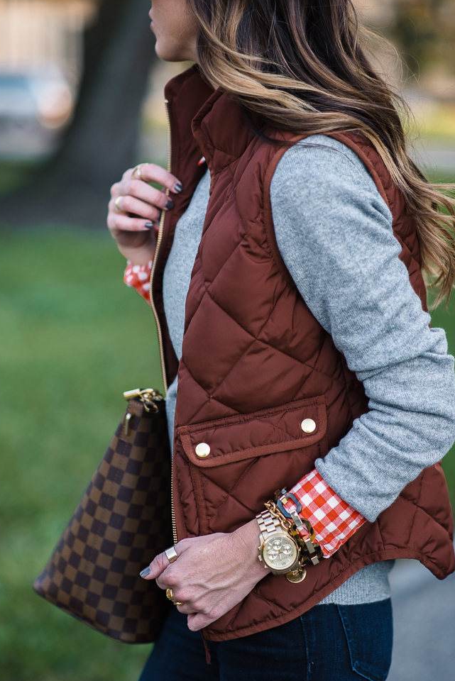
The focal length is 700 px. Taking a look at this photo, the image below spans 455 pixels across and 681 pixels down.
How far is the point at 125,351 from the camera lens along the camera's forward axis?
589 centimetres

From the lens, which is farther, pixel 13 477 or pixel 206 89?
pixel 13 477

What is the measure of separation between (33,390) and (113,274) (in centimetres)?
358

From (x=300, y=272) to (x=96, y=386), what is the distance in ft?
13.6

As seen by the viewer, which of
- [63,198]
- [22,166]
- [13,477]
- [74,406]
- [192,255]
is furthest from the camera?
[22,166]

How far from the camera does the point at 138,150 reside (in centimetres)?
1224

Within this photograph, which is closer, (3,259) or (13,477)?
(13,477)

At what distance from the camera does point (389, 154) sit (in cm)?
124

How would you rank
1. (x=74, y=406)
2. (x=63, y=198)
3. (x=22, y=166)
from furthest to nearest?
(x=22, y=166), (x=63, y=198), (x=74, y=406)

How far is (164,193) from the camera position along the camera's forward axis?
1.60 metres

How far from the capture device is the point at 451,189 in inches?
55.0

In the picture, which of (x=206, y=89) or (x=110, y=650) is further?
(x=110, y=650)

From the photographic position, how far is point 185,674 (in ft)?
5.17

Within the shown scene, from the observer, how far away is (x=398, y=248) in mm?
1128

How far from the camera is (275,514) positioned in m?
1.20

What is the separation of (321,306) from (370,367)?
128 millimetres

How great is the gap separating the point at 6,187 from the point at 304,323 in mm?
12833

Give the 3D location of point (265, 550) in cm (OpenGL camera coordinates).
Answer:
(7, -36, -119)

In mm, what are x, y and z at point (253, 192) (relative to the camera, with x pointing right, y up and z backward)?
(43, 242, -1137)

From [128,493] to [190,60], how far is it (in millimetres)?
992

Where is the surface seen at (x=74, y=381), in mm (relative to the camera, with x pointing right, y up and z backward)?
(-1148, -311, -5213)

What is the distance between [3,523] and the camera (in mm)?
3428

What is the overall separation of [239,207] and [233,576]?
631 mm
